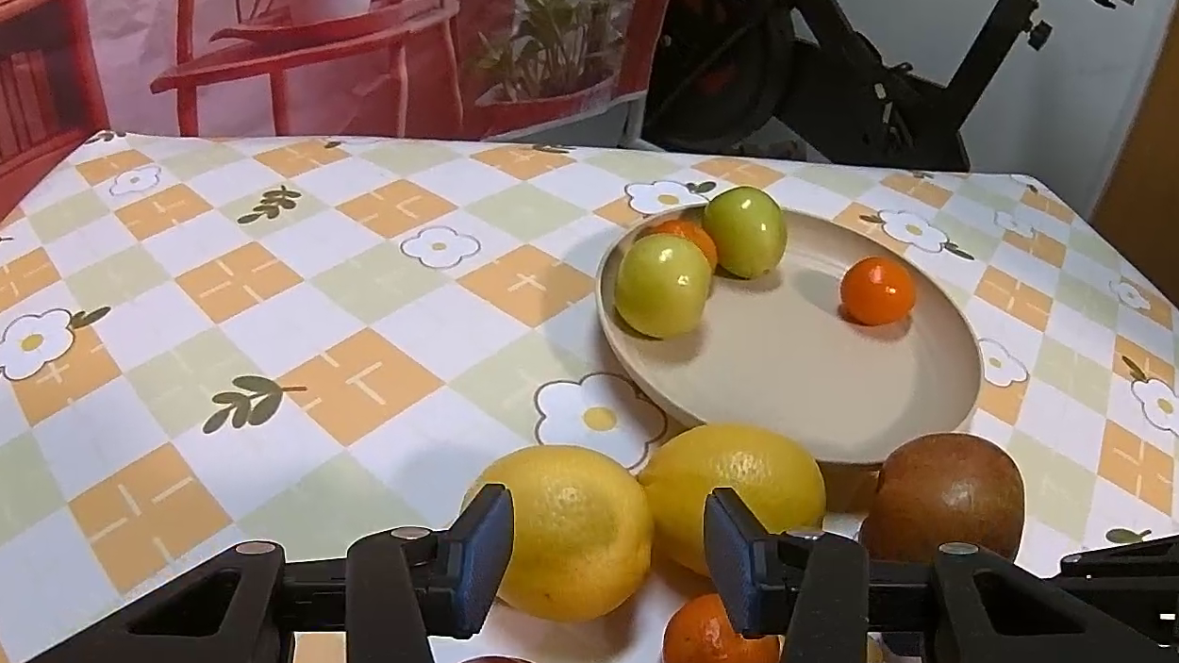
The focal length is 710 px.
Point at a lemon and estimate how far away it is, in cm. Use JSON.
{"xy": [579, 560], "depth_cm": 19.8}
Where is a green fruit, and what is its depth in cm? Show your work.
Pixel: (747, 223)
Edge pixels: (730, 189), (765, 273)
Size in the image = √((765 − 730)² + (273 − 189)²) = 91 px
Real size ≈ 4.9 cm
Distance from the camera = focal length × real size ÷ size in the image = 710 × 4.9 ÷ 91 = 38.2 cm
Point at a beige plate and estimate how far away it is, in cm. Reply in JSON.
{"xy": [772, 356], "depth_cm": 34.2}
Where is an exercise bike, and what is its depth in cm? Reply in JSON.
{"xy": [731, 70], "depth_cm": 134.6}
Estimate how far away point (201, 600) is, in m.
0.082
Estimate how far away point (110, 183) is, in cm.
40.8
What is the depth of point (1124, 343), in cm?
39.9
